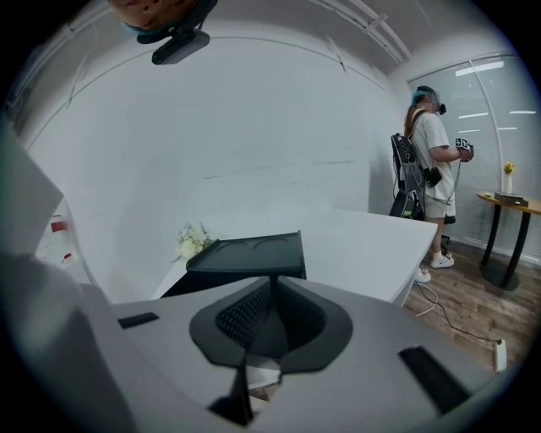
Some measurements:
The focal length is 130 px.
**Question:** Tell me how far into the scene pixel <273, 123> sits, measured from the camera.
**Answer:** 59.5 centimetres

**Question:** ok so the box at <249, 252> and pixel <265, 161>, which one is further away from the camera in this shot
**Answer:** Pixel <265, 161>

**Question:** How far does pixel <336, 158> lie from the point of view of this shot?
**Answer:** 75.0 centimetres

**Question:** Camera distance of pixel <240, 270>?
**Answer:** 20.5 centimetres

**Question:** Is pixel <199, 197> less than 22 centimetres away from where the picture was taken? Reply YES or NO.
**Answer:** NO

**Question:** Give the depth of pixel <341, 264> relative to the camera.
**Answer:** 27.7 centimetres

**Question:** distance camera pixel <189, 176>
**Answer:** 51.4 centimetres

